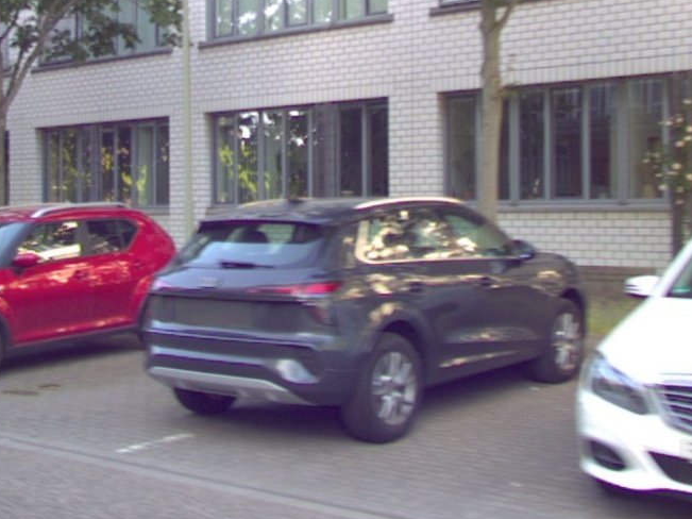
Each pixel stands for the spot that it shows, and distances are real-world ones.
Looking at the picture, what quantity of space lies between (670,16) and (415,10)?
4.52 metres

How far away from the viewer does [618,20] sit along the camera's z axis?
17506mm

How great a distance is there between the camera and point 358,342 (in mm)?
6724

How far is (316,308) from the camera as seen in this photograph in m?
6.61

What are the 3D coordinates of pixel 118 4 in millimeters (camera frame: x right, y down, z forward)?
(-4461, -4859, 20251)

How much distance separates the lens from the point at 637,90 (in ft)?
59.7

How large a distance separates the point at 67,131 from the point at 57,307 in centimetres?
1596

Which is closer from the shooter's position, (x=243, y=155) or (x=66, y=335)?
(x=66, y=335)

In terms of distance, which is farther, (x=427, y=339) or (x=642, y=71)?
(x=642, y=71)

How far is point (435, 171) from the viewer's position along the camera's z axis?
19432mm

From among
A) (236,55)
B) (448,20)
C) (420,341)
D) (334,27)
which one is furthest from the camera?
(236,55)

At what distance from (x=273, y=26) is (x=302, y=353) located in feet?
53.6

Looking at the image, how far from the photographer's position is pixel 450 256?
7979 millimetres

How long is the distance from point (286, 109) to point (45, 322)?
1211cm

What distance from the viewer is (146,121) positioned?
23.7 meters

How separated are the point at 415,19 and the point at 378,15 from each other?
3.23ft

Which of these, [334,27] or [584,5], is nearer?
[584,5]

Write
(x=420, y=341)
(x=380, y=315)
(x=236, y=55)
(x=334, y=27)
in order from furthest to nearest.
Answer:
(x=236, y=55)
(x=334, y=27)
(x=420, y=341)
(x=380, y=315)

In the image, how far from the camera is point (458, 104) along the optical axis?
2002cm

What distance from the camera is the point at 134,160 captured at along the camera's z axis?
24004 millimetres

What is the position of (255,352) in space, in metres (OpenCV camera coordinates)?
(-0.57, 0.56, 6.63)

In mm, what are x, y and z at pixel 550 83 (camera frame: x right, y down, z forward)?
(3393, -2907, 18457)

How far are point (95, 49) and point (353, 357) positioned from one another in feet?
49.8
